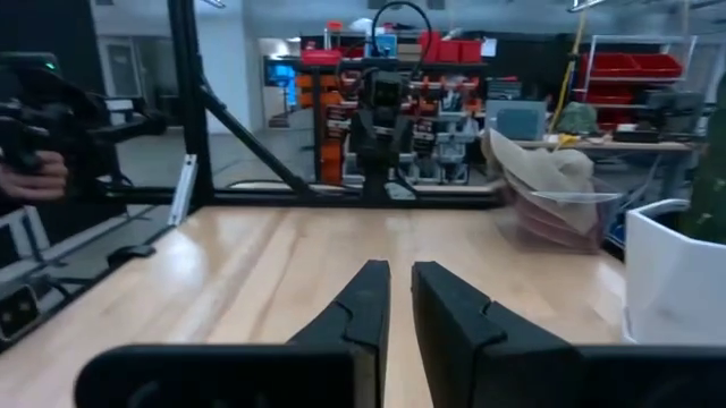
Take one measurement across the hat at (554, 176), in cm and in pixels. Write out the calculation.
Actual size ≈ 18.8 cm
Edge pixels: (486, 134), (594, 201)
Size in pixels = √((594 − 486)² + (201 − 134)²) = 127 px
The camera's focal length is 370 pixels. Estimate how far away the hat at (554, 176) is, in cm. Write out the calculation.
Distance from the camera = focal length × actual size ÷ size in pixels = 370 × 18.8 ÷ 127 = 54.8 cm
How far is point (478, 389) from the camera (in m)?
0.06
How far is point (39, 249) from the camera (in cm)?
214.5
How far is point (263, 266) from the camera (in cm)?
50.3
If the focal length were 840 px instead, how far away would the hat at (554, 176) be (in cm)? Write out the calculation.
Distance from the camera = focal length × actual size ÷ size in pixels = 840 × 18.8 ÷ 127 = 124.3 cm
